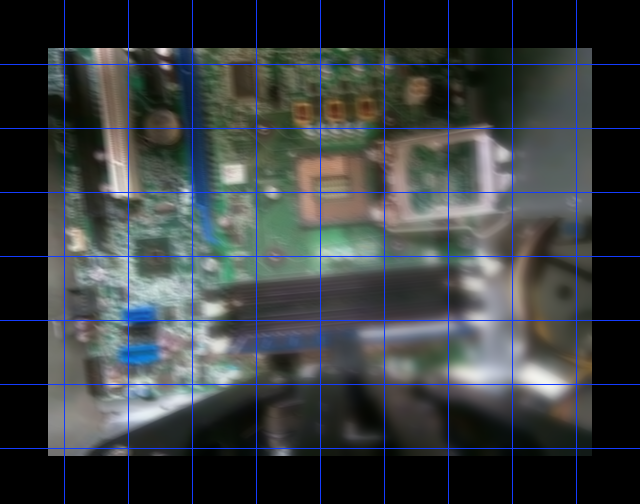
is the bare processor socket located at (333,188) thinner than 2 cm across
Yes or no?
No.
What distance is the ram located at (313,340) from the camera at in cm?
About 18.8 cm.
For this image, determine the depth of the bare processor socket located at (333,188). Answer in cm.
About 19.9 cm.
